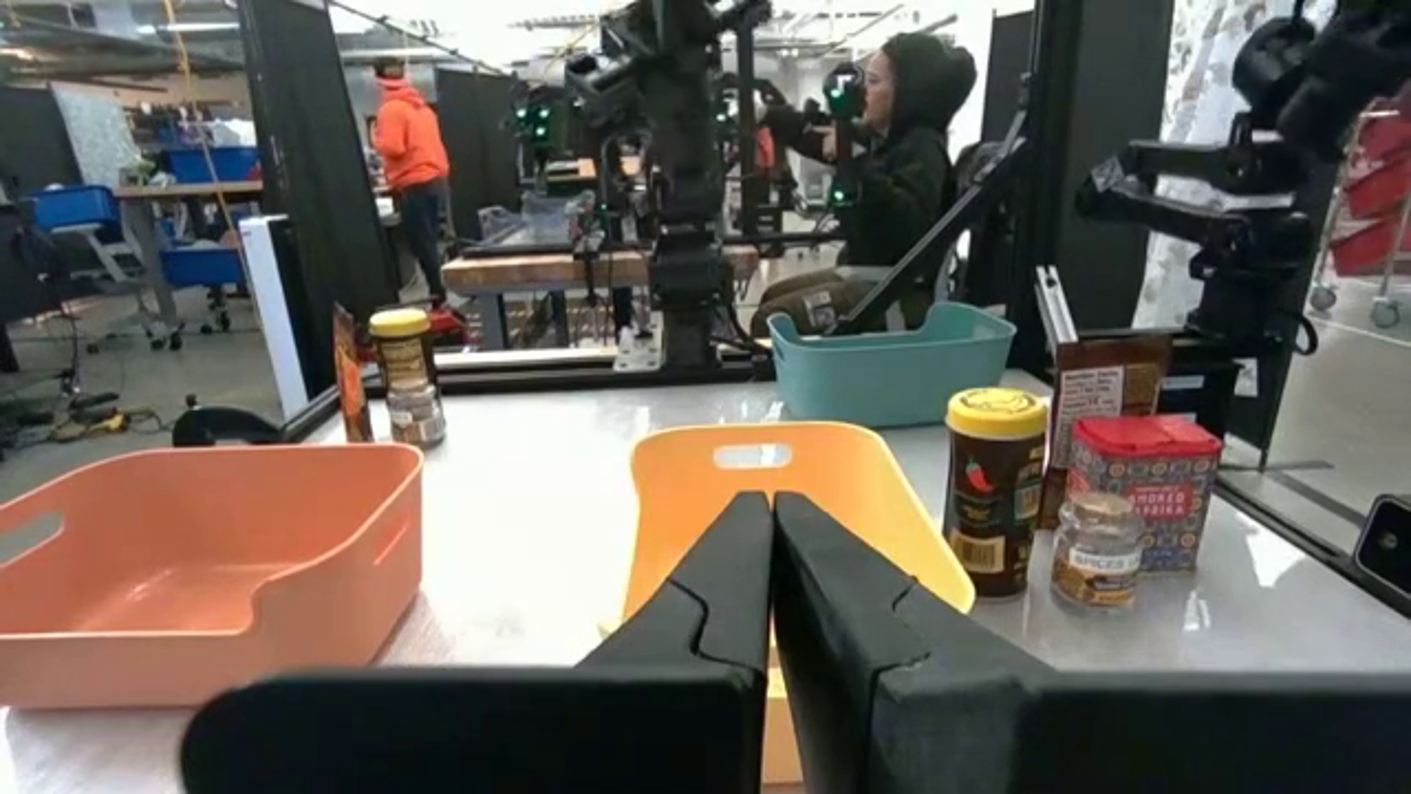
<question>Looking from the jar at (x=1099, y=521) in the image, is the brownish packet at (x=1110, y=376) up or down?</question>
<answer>up</answer>
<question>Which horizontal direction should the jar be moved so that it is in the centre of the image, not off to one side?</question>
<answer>left</answer>
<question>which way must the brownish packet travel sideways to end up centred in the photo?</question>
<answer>left</answer>
